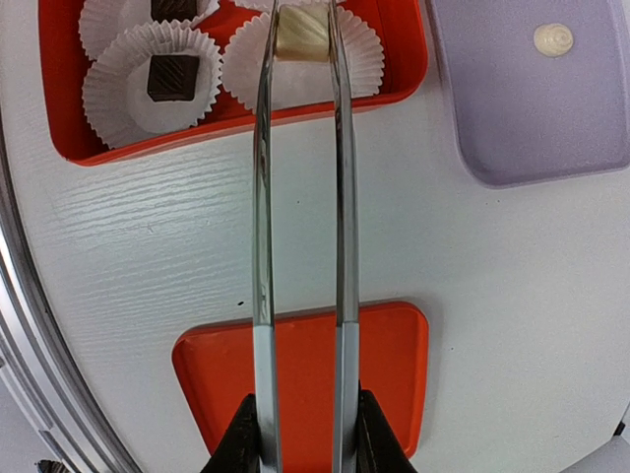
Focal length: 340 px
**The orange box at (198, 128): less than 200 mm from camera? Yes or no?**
Yes

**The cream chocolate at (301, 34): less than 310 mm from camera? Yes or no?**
Yes

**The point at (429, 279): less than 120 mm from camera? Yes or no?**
No

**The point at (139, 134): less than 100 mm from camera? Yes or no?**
No

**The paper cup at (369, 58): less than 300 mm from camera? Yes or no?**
Yes

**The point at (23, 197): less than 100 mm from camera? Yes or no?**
No

